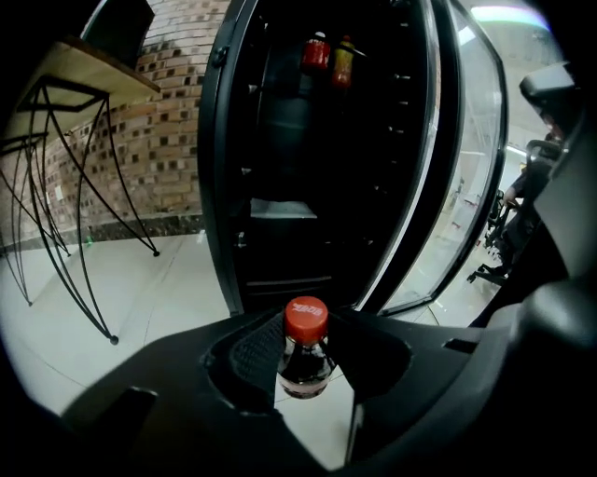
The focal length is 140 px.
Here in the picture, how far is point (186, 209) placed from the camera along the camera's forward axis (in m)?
0.641

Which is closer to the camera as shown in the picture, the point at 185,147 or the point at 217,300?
the point at 217,300

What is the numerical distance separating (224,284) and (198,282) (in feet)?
1.070

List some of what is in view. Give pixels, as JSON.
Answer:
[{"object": "soda bottle", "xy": [305, 359]}]

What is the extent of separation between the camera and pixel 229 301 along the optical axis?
25.9 cm

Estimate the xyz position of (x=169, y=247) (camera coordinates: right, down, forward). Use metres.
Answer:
(-0.675, 0.054, 0.566)

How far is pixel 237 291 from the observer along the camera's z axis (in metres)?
0.249

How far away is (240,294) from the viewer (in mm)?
257

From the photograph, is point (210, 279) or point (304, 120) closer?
point (304, 120)

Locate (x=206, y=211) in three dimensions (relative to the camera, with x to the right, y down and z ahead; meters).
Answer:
(-0.128, -0.035, 0.169)

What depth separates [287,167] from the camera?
0.443 m

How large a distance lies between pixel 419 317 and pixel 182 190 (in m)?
1.195

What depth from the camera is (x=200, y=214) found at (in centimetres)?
67.0

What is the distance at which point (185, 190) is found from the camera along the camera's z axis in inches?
23.40

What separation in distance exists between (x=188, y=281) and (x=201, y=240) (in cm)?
29.4

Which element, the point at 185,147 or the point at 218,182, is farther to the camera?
the point at 185,147

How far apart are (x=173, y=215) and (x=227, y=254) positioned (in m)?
0.718

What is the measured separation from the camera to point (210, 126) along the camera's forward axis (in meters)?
0.119
